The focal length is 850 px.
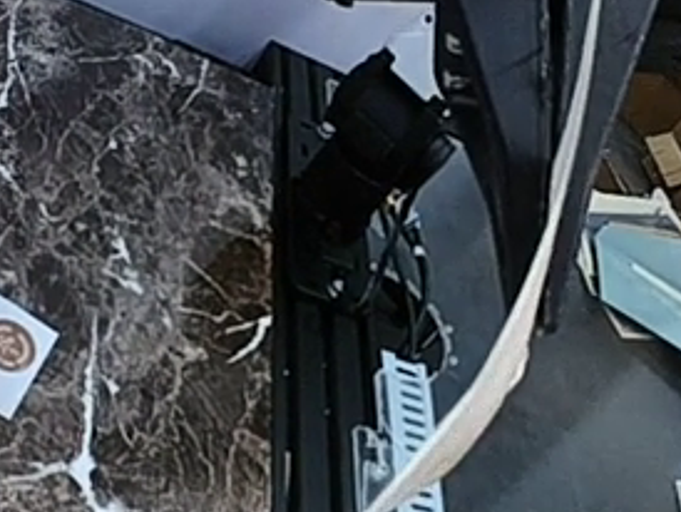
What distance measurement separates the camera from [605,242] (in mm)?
888

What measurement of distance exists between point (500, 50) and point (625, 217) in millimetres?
812

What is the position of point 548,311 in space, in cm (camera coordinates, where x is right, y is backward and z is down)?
(4.2, -17.1, 1.1)

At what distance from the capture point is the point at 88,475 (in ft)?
1.364

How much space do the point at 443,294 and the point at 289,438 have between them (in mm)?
226

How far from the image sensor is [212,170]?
628 millimetres

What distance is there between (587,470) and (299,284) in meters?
0.282

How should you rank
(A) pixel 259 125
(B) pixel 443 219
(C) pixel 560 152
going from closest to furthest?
1. (C) pixel 560 152
2. (A) pixel 259 125
3. (B) pixel 443 219

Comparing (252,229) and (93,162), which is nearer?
(93,162)

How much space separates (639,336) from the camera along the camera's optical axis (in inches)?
33.19

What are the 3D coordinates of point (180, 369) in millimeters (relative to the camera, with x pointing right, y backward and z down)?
(-94, -495, 67)

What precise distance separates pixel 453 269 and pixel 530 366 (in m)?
0.104

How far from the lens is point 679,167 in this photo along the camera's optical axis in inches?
137.67

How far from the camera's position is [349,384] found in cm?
56.6

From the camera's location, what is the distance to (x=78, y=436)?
42.8cm

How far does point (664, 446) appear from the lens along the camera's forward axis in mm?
743

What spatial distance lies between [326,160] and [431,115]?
10.2 cm

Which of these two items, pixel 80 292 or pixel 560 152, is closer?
pixel 560 152

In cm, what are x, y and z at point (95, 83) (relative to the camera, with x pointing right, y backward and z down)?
(-18.4, -61.7, -13.1)

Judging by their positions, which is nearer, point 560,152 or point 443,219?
point 560,152

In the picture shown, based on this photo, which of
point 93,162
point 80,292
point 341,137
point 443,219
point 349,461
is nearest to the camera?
point 80,292

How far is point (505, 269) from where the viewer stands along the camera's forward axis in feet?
0.565

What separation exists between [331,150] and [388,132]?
0.068 metres
